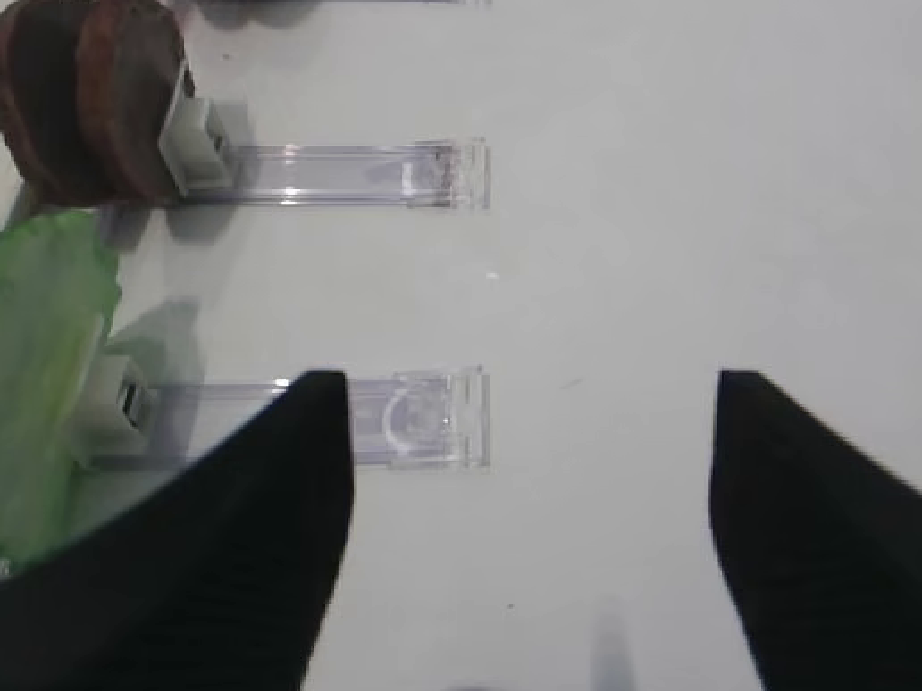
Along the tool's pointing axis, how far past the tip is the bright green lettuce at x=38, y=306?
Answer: about 5.7 in
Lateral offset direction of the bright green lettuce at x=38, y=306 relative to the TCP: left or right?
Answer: left
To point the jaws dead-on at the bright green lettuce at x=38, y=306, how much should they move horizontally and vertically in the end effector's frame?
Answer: 6.1 in left / 2.0 in down
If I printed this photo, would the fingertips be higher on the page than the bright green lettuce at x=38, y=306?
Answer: no
